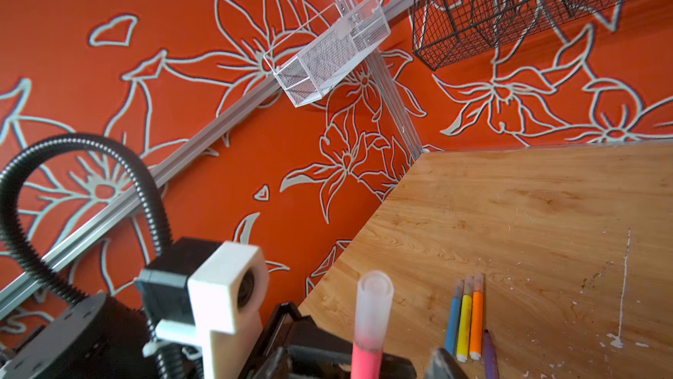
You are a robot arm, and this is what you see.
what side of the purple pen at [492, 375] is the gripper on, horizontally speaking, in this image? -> left
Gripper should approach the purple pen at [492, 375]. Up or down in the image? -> down
